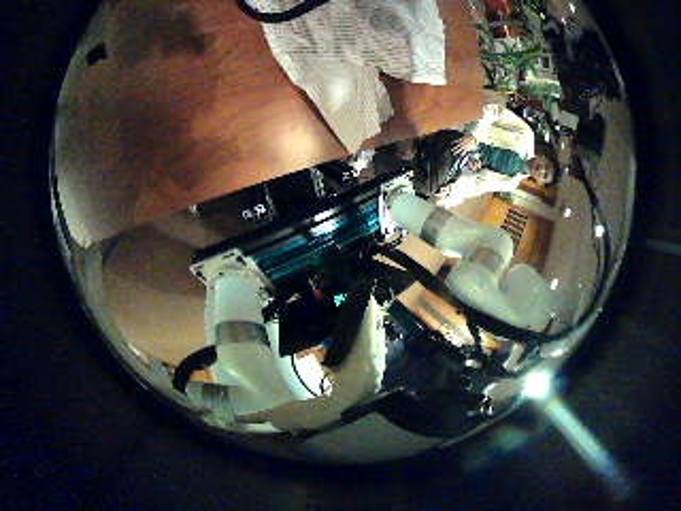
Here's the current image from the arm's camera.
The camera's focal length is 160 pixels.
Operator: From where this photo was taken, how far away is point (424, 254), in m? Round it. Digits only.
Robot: 2.51
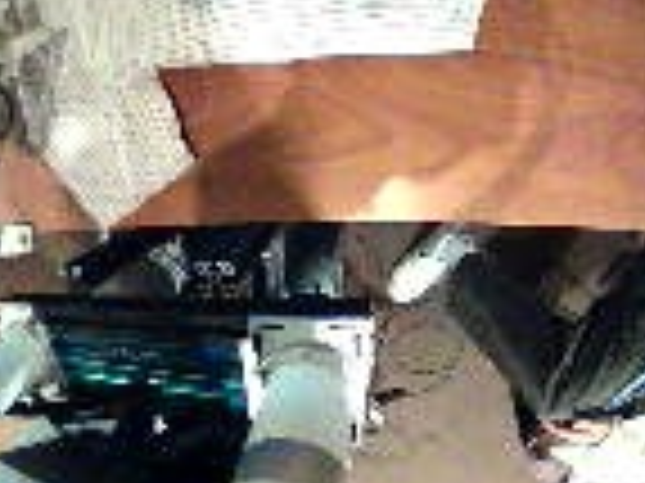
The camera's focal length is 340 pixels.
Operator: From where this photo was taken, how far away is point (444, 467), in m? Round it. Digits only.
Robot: 1.35
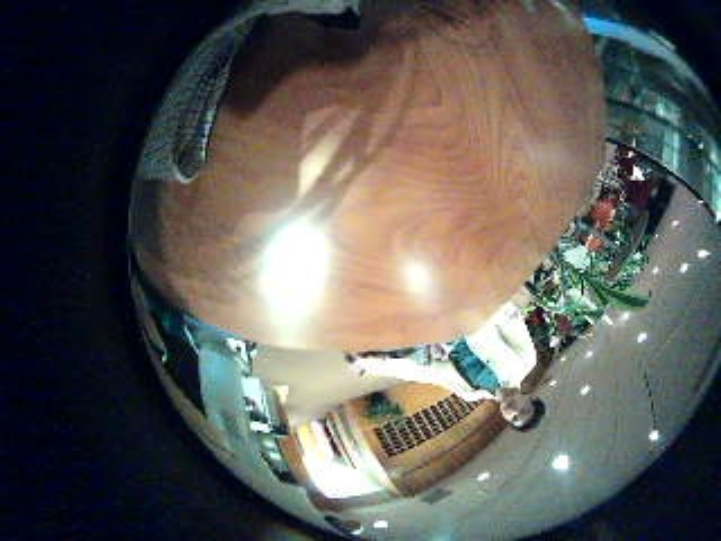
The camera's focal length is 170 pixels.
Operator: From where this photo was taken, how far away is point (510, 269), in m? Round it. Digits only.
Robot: 0.27
